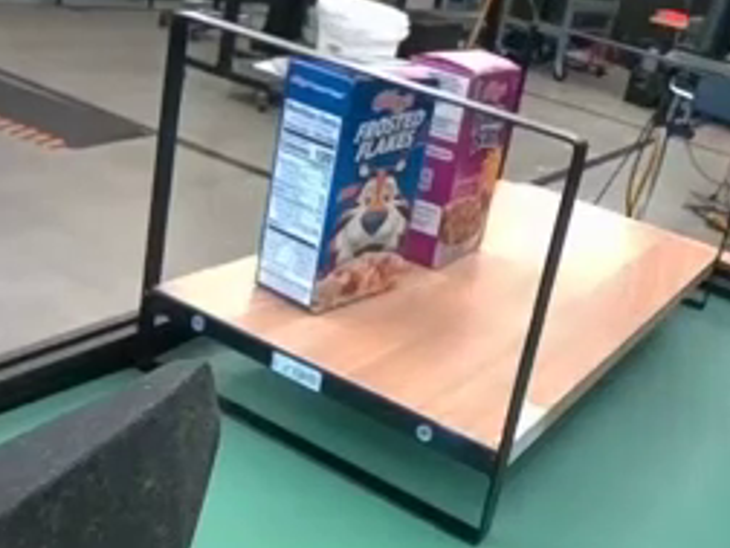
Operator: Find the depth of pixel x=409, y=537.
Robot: approx. 39.3 cm
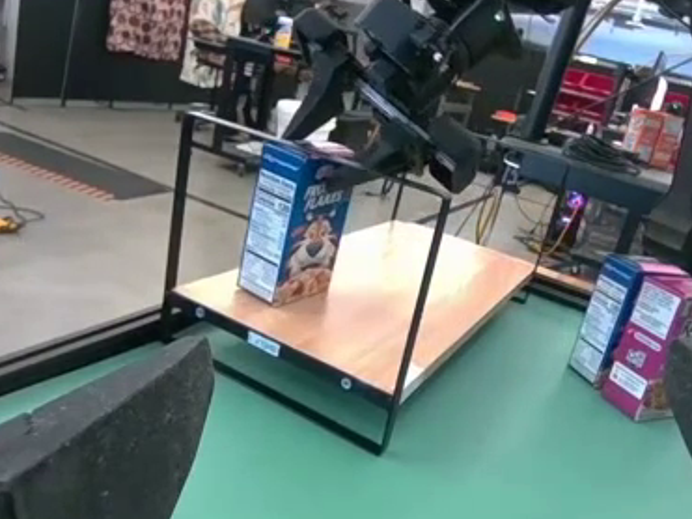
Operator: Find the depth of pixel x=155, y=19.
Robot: approx. 431.4 cm
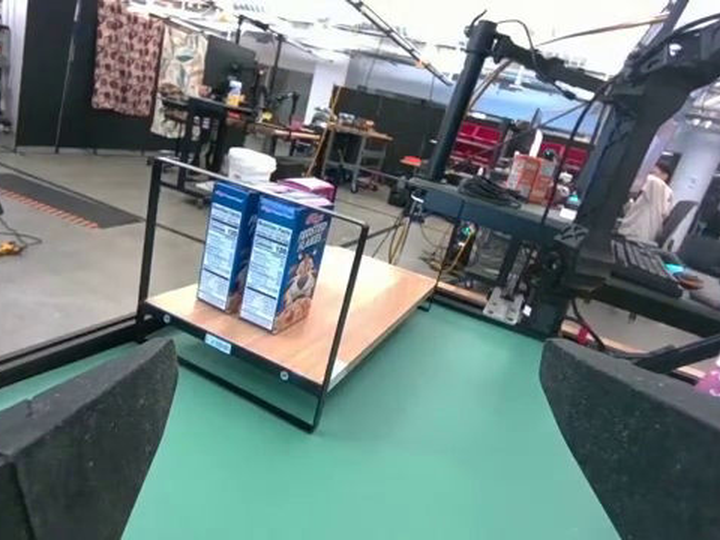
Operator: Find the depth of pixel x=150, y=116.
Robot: approx. 434.4 cm
